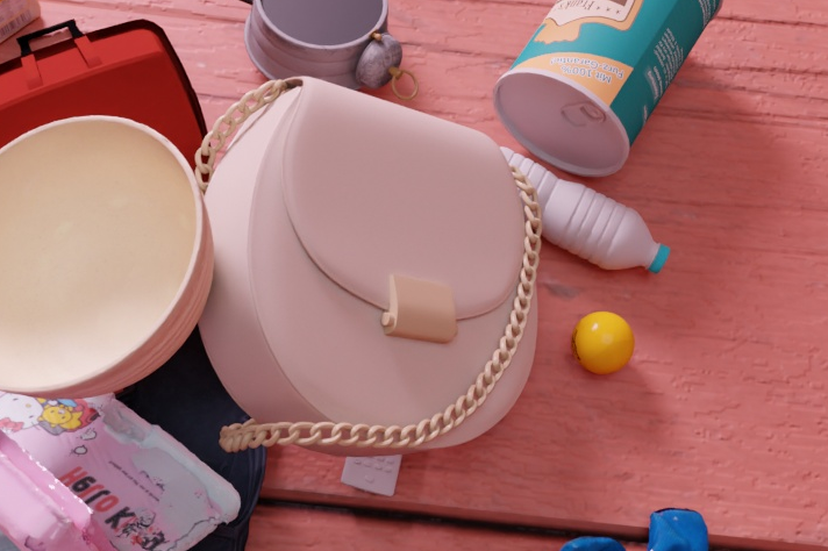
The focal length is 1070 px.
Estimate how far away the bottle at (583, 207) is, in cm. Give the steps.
Edge pixels: (502, 148), (661, 269)
True size: about 13.4 cm
Size in pixels = sqrt((661 - 502)^2 + (269 - 148)^2) = 200 px
Depth = focal length * true size / size in pixels = 1070 * 13.4 / 200 = 71.7 cm
